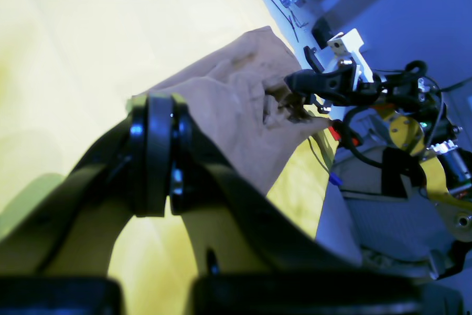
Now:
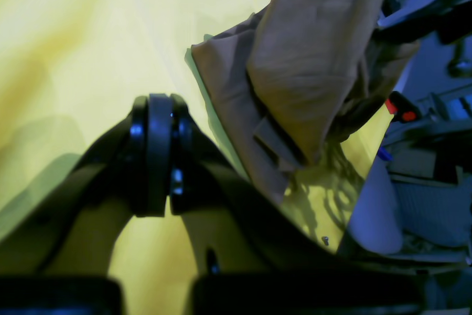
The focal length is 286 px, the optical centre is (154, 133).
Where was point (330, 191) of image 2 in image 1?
hidden
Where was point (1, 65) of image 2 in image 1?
out of view
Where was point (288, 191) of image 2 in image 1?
hidden
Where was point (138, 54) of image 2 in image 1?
[64, 116]
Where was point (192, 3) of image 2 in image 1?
[130, 53]
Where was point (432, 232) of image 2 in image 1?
[387, 245]
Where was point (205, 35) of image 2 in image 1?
[146, 86]
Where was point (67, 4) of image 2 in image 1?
out of view
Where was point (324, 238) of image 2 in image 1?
hidden
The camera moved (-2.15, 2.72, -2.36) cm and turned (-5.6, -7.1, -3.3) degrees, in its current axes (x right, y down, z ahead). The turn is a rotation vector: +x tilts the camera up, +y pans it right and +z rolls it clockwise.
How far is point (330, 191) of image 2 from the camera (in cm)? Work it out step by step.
Match in image 1: hidden, so can't triangulate
Depth ~ 32.9 cm
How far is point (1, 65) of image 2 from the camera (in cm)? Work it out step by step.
Match in image 1: out of view, so can't triangulate
Depth ~ 15.4 cm
